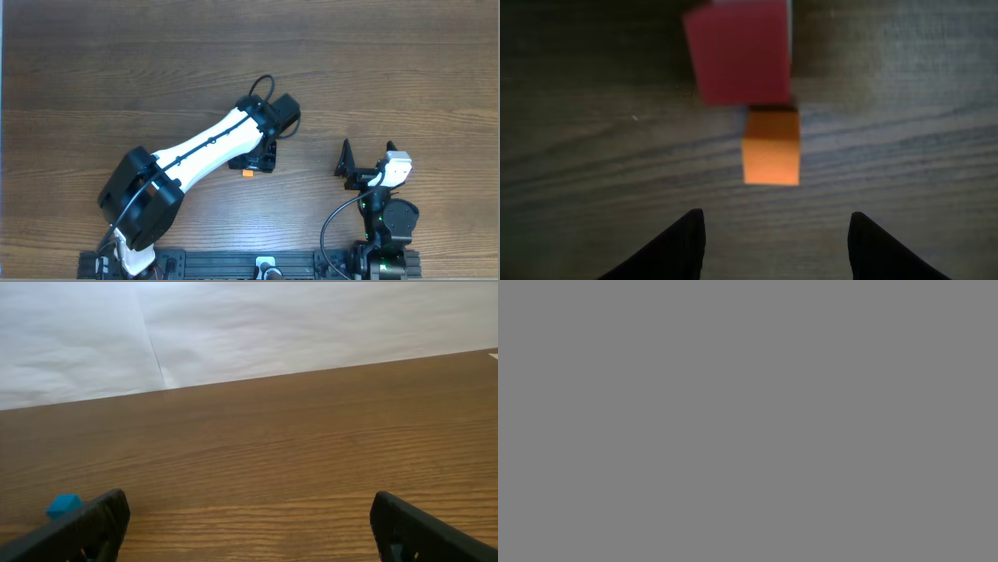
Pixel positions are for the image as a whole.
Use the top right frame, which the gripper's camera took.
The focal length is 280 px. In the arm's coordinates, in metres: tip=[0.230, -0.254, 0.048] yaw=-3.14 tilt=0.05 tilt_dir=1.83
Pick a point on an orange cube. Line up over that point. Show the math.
Orange cube: at (771, 147)
Going straight down, the gripper lands at: (777, 163)
Offset right in the picture ≈ -0.002 m
Offset up in the picture ≈ 0.009 m
Picture right, in the arm's axes = (cos(yaw), sin(yaw)) = (cos(-3.14), sin(-3.14)) = (-1.000, -0.002)
Picture up, in the arm's axes = (-sin(yaw), cos(yaw)) = (0.002, -1.000)
Move = offset right × picture right + offset up × picture up = -0.002 × (-1.000, -0.002) + 0.009 × (0.002, -1.000) = (0.002, -0.009) m
New position = tip + move = (0.230, -0.254) + (0.002, -0.009) = (0.232, -0.263) m
Length of the move = √(0.002² + (-0.009)²) = 0.009 m
Lined up before the move (within 0.02 m)? 0.009 < 0.02, so yes
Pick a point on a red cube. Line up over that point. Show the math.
Red cube: at (740, 49)
Going straight down, the gripper lands at: (777, 163)
Offset right in the picture ≈ -0.008 m
Offset up in the picture ≈ 0.059 m
Picture right, in the arm's axes = (cos(yaw), sin(yaw)) = (cos(-3.14), sin(-3.14)) = (-1.000, -0.002)
Picture up, in the arm's axes = (-sin(yaw), cos(yaw)) = (0.002, -1.000)
Move = offset right × picture right + offset up × picture up = -0.008 × (-1.000, -0.002) + 0.059 × (0.002, -1.000) = (0.008, -0.059) m
New position = tip + move = (0.230, -0.254) + (0.008, -0.059) = (0.238, -0.313) m
Length of the move = √(0.008² + (-0.059)²) = 0.060 m
Lined up before the move (within 0.02 m)? 0.060 ≥ 0.02, so no
